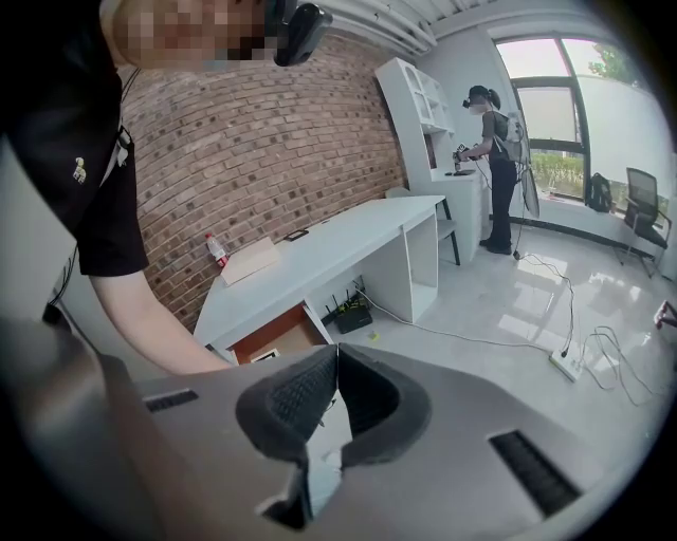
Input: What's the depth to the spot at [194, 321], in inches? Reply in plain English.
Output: The distance between the lens and the spot at [194, 321] is 28.9 in.
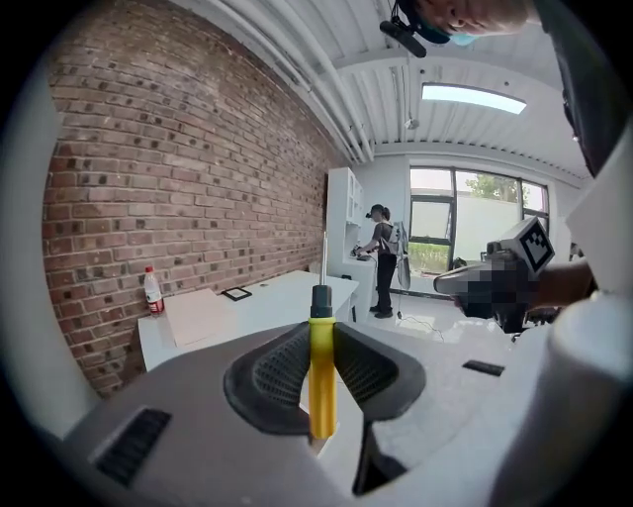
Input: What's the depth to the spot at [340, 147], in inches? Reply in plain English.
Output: The distance between the lens and the spot at [340, 147] is 86.4 in.
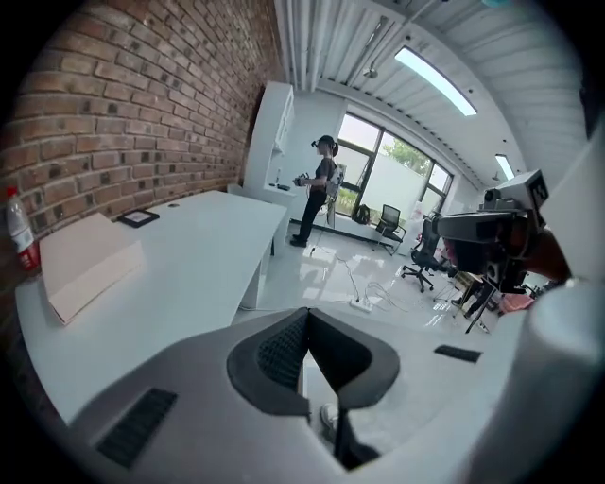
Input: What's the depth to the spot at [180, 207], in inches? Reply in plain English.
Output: The distance between the lens and the spot at [180, 207] is 21.8 in.
